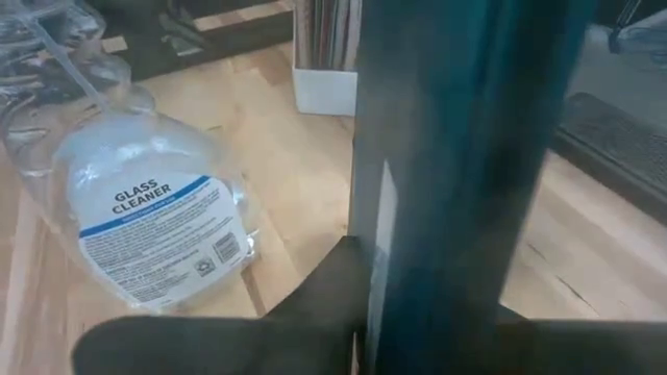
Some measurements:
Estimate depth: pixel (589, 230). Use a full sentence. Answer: In camera coordinates, pixel (589, 230) has a depth of 30.8 cm.
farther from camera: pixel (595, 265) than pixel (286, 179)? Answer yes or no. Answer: No.
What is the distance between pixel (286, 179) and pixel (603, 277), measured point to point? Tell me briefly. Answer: Straight-line distance, pixel (286, 179) to pixel (603, 277): 29.9 cm.
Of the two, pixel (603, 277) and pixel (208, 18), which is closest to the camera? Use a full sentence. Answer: Of pixel (603, 277) and pixel (208, 18), nearest the camera position is pixel (603, 277).
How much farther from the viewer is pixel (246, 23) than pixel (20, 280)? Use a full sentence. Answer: Relative to the camera, pixel (246, 23) is deeper than pixel (20, 280) by 30.8 cm.
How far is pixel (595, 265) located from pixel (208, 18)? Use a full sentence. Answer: The actual distance between pixel (595, 265) and pixel (208, 18) is close to 71.1 cm.
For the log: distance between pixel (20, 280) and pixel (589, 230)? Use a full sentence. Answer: A string stretched from pixel (20, 280) to pixel (589, 230) would measure 50.8 cm.
